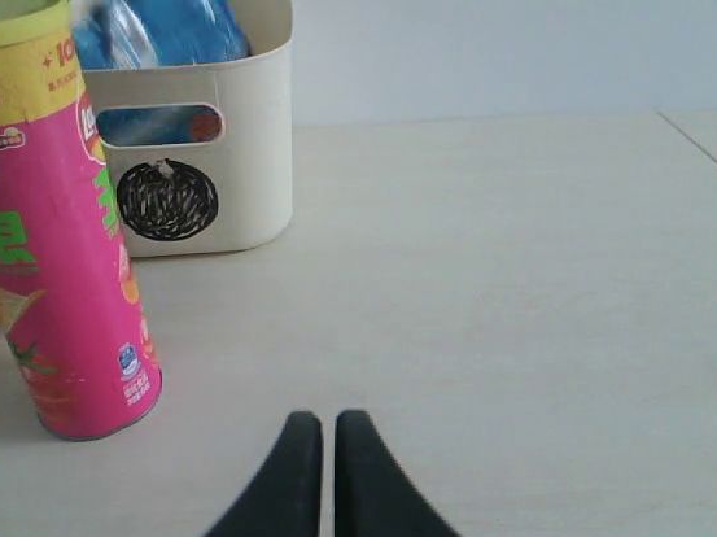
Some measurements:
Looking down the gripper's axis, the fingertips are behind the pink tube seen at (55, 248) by 15 cm.
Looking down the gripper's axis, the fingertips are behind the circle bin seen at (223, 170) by 32 cm.
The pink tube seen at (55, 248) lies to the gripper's left.
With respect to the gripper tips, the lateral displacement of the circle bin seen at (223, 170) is 7 cm to the left.
